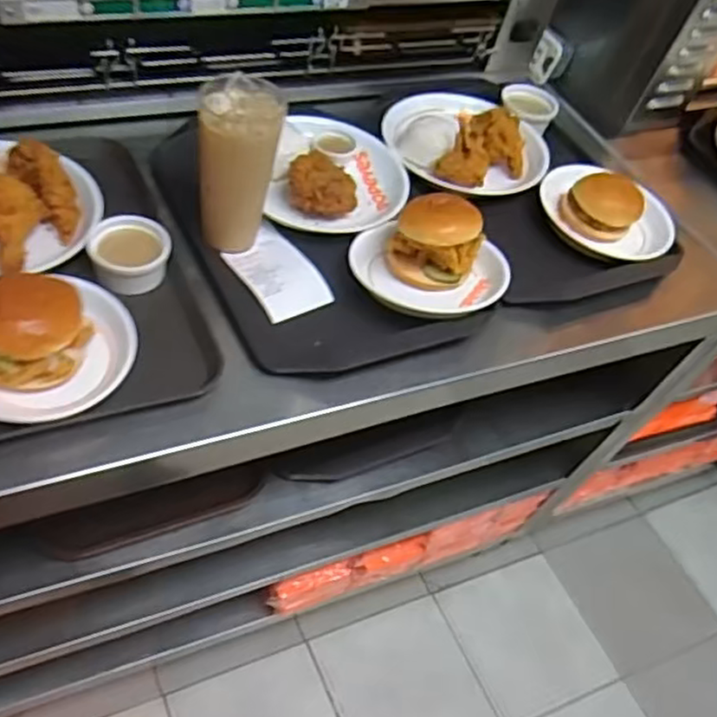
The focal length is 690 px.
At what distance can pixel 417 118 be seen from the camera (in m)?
0.947

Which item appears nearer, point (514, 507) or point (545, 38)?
point (545, 38)

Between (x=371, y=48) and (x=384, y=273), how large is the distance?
0.386 metres

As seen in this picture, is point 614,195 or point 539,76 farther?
point 539,76

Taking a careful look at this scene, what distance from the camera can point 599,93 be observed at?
3.703ft

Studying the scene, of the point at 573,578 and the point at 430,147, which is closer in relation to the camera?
the point at 430,147

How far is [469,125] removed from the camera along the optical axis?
3.037 ft

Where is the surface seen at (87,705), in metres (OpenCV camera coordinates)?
(-0.482, 0.617, 1.122)

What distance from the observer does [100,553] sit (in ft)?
2.470

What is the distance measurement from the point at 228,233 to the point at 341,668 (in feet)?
3.154

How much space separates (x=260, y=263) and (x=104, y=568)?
0.402m

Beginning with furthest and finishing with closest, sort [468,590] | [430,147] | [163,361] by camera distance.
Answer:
[468,590] → [430,147] → [163,361]

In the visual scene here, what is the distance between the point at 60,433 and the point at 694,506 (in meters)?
1.668

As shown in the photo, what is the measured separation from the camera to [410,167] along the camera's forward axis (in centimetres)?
88.6

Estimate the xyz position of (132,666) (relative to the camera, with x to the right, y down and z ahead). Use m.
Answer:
(-0.406, 0.555, 1.153)

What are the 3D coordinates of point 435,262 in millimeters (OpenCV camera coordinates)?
(79, -101, 775)

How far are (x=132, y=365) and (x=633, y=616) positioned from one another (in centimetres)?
132.8

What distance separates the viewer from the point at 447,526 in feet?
3.864

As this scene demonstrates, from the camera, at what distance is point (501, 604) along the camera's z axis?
145.9 centimetres

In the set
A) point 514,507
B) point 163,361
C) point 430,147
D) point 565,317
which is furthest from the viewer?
point 514,507

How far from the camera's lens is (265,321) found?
71.9 centimetres

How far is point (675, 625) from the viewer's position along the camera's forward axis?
5.064ft

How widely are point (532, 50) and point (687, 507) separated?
1.221 meters
